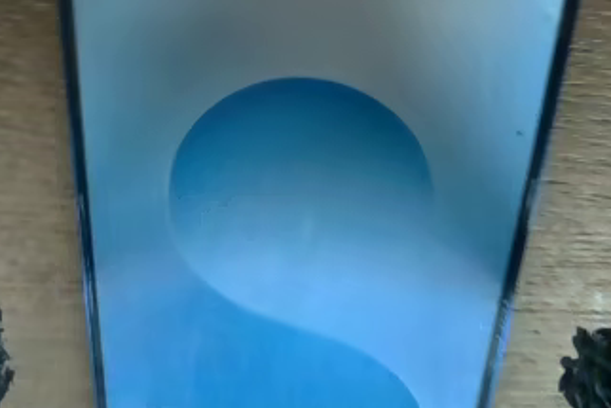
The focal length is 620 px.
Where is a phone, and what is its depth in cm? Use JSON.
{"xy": [317, 25], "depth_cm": 9.2}
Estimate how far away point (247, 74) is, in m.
0.095
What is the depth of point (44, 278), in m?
0.122
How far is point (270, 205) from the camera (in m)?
0.103
